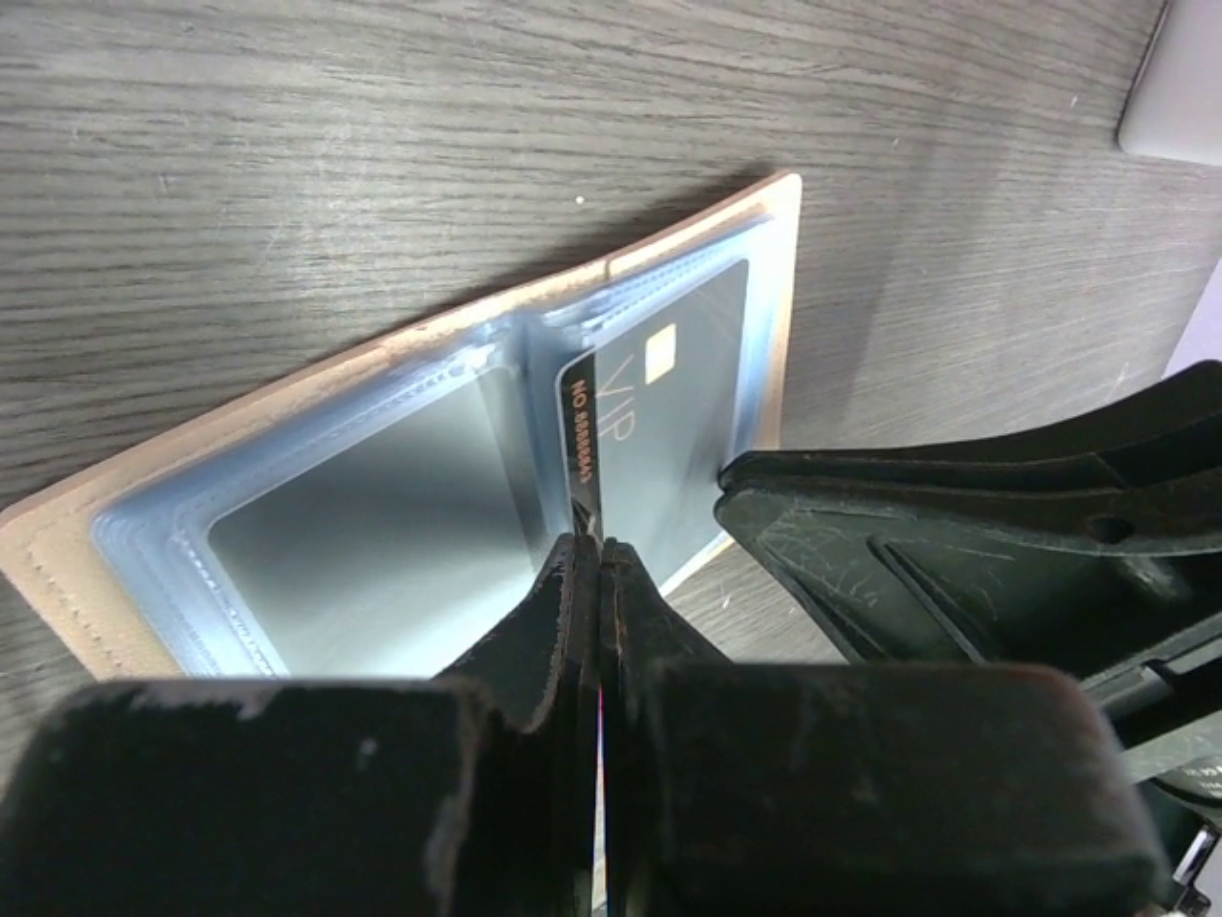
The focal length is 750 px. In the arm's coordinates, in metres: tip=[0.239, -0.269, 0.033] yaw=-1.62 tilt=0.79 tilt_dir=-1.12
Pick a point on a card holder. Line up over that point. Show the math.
Card holder: pixel (358, 530)
Where the gripper would land: (549, 522)
Offset right in the picture ≈ -0.039 m
Offset up in the picture ≈ 0.015 m
Picture right, in the arm's axes = (cos(yaw), sin(yaw)) = (cos(-1.62), sin(-1.62)) = (-0.049, -0.999)
Picture up, in the arm's axes = (-sin(yaw), cos(yaw)) = (0.999, -0.049)
Move = offset right × picture right + offset up × picture up = -0.039 × (-0.049, -0.999) + 0.015 × (0.999, -0.049) = (0.017, 0.038) m
Goal = tip + move = (0.239, -0.269) + (0.017, 0.038) = (0.256, -0.231) m
Length of the move = √(0.017² + 0.038²) = 0.042 m
Lined up before the move (within 0.02 m)? 0.042 ≥ 0.02, so no
